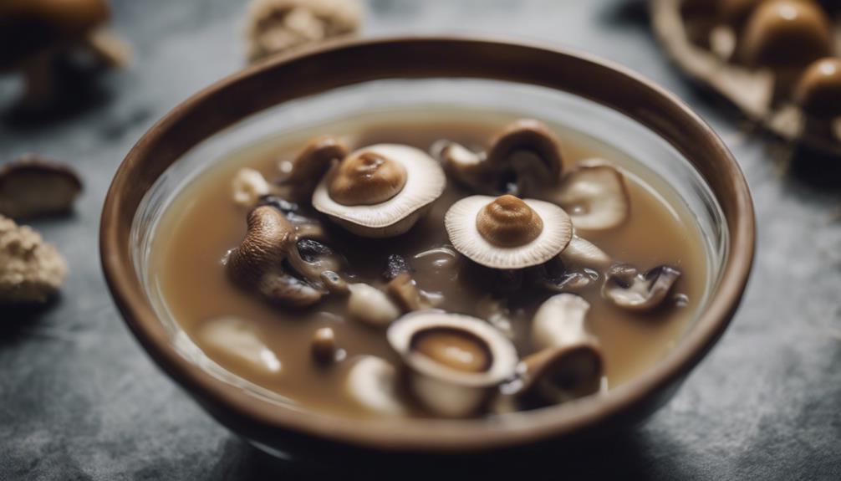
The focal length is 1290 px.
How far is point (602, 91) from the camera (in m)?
0.343
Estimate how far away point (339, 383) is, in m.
0.287
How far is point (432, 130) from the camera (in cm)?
35.6
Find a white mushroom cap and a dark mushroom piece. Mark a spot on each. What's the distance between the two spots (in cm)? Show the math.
White mushroom cap: pixel (395, 206), depth ≈ 30.9 cm
Dark mushroom piece: pixel (509, 161), depth ≈ 32.6 cm
Gap in the image plane ≈ 3.1 cm
Depth gap = 32.6 - 30.9 = 1.7 cm
Distance = √(gap in the image plane² + depth gap²) = √(3.1² + 1.7²) = 3.5 cm
